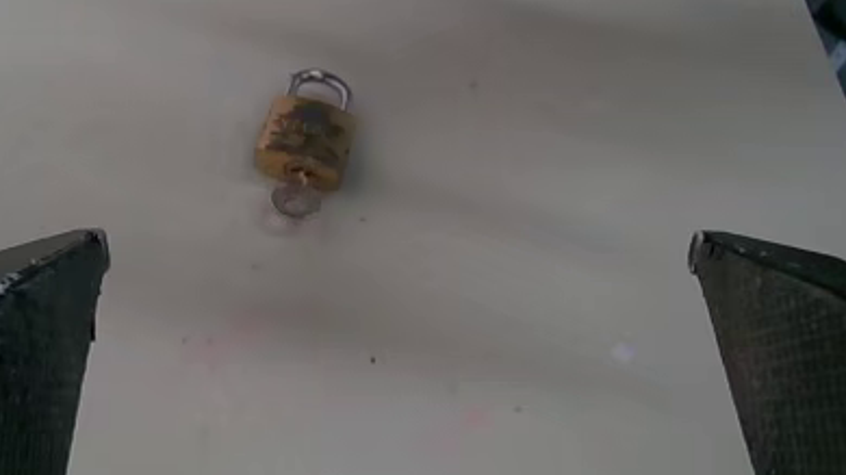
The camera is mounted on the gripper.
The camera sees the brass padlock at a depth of 21.1 centimetres.
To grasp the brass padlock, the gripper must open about 2.2 centimetres.
